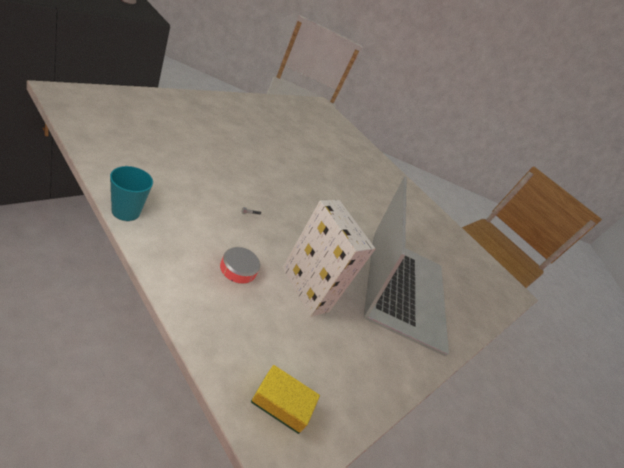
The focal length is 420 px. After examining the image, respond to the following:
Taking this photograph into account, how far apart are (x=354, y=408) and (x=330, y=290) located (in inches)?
9.22

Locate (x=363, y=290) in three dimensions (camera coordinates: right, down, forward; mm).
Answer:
(133, 145, 1076)

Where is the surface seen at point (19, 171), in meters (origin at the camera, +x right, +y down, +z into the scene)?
(-1.161, -0.249, 1.666)

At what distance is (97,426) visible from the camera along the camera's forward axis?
4.301 ft

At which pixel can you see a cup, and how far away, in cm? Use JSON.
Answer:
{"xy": [126, 200], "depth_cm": 86.5}

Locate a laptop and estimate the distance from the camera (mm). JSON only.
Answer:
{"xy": [409, 287], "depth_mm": 1143}

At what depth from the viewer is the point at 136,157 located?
1077 mm

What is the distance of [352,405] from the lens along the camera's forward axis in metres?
0.820

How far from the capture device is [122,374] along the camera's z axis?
1.452 metres

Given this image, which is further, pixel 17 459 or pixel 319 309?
pixel 17 459

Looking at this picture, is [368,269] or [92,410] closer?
[368,269]

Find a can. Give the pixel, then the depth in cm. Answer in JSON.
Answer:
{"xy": [239, 265], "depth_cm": 91.2}

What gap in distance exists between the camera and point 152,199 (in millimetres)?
996

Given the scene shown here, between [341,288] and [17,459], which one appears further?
[17,459]

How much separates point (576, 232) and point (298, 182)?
1.637 metres

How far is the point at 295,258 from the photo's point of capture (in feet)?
3.174

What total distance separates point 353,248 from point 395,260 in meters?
0.137

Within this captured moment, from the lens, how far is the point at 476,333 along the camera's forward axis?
1141mm

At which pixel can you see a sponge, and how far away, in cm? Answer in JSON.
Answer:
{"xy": [285, 399], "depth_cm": 72.8}

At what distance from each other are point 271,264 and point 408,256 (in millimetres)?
454

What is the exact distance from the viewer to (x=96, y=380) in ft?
4.606
